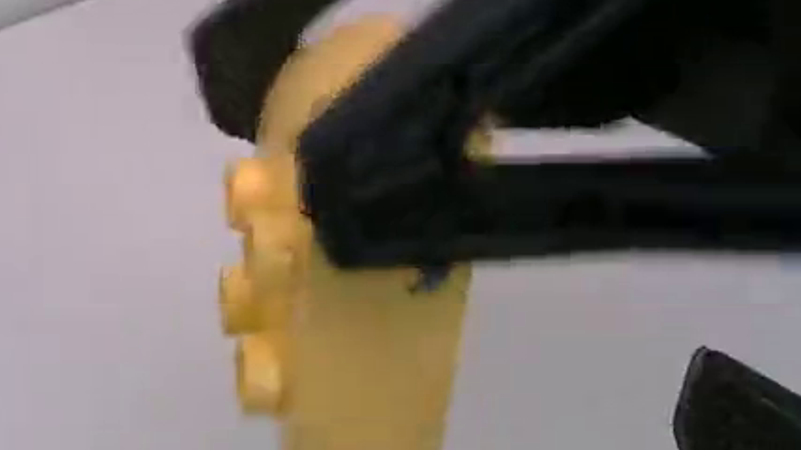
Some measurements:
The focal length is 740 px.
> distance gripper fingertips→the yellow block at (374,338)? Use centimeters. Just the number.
1.3
